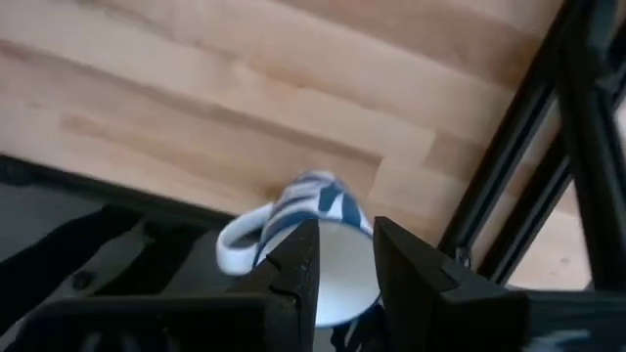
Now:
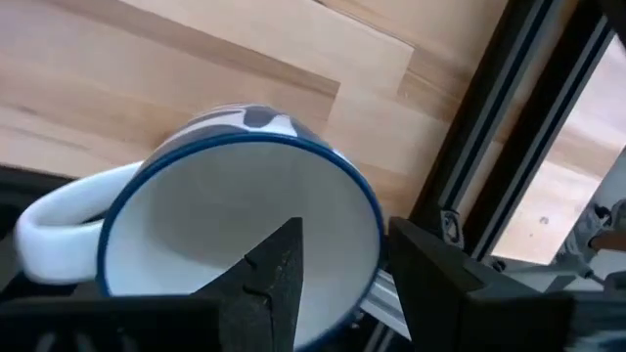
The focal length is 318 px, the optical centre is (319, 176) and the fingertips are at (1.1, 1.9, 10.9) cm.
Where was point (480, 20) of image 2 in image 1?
[492, 109]
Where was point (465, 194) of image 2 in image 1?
[480, 233]
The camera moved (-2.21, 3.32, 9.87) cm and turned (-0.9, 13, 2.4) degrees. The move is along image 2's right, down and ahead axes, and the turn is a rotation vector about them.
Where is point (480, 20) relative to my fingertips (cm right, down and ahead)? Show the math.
Same point in image 1: (492, 109)
Lens distortion: small
Without the rotation = (492, 109) rotated by (0.9, -13, -2.4) degrees = (405, 105)
Shift in y = 105 − 20 = 85 px
Pixels from centre = 105 − 176 = -71 px
Depth = (focal length × move down − pixels from centre × move ahead) ÷ shift = (318 × 3.32 − (-71) × 9.87) ÷ 85 = (1055.76 − (-700.77)) ÷ 85 = 1756.53 ÷ 85 = 20.7 cm
Right of the camera ≈ 10.6 cm
Down from the camera ≈ -10.3 cm
Offset = (right, down, depth) − fingertips = (10.6, -10.3, 20.7) − (1.1, 1.9, 10.9) = (9.5, -12.2, 9.8) cm
Would the fingertips close on that exact spot? no
